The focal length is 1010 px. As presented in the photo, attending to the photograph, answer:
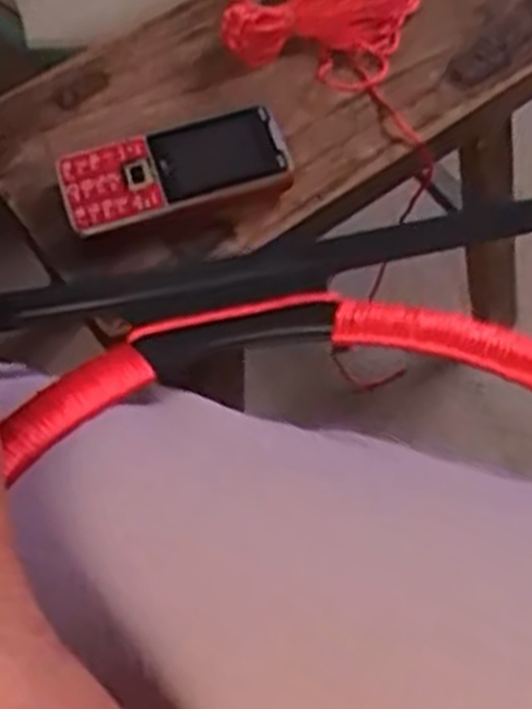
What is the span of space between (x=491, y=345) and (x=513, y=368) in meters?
0.012

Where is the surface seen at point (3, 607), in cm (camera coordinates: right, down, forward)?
(-6.7, 6.5, 26.5)

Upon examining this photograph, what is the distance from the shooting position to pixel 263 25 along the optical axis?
629mm

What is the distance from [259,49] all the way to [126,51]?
0.087 metres

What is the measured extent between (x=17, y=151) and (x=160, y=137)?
0.297 ft

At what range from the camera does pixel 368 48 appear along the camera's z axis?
650 millimetres

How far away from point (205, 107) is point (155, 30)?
3.21 inches

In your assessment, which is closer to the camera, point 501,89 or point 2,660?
point 2,660

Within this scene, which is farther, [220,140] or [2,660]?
[220,140]

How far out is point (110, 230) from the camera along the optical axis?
57.5 centimetres

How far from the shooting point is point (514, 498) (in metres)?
0.324

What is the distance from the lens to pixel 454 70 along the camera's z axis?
2.137 feet

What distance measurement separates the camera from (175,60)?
653mm

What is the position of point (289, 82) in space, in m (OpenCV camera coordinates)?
(0.015, -0.171, 0.636)

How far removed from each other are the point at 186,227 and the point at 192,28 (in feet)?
0.521

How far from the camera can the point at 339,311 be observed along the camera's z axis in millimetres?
378

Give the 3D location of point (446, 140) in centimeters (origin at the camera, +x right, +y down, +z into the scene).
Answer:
(12.5, -14.8, 69.2)

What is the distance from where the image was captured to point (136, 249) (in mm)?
578

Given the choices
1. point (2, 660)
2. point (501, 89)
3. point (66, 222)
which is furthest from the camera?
point (501, 89)

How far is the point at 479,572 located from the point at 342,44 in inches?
17.48

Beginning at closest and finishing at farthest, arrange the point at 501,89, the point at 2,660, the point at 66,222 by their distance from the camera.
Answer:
the point at 2,660, the point at 66,222, the point at 501,89

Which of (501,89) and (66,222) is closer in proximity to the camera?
(66,222)

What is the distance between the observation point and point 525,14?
69.1 cm
